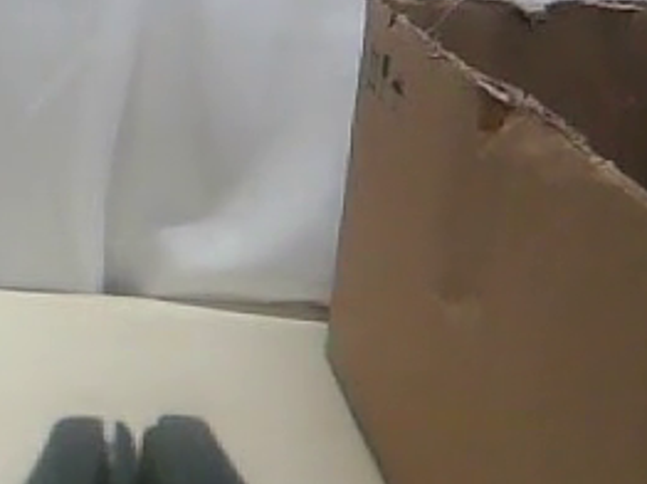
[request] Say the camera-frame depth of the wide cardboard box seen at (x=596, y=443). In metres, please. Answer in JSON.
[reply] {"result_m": 0.372}
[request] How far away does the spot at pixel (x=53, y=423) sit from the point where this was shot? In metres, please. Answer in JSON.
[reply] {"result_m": 0.561}
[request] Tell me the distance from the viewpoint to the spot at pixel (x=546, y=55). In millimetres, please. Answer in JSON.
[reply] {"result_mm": 626}
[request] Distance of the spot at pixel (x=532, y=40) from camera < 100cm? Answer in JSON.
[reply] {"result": true}
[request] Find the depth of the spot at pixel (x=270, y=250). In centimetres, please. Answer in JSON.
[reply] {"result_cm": 69.7}
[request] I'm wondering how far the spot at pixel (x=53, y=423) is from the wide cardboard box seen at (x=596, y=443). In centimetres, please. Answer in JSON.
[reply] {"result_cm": 28.0}
